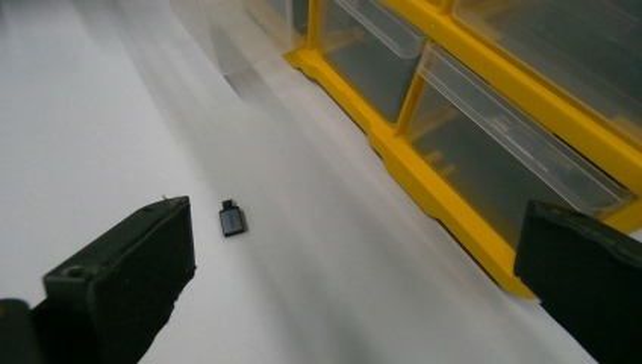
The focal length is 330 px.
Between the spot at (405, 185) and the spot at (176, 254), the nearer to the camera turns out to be the spot at (176, 254).
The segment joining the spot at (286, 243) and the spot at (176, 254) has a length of 146 mm.
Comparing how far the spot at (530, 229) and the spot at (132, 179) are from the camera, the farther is the spot at (132, 179).
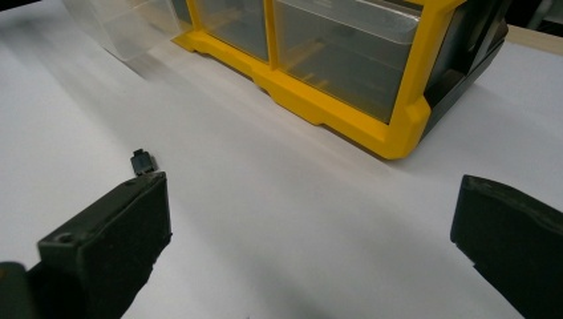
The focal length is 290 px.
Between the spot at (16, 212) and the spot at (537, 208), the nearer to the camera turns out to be the spot at (537, 208).
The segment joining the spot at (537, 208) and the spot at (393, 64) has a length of 122 mm.
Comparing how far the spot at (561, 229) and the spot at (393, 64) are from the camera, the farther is the spot at (393, 64).
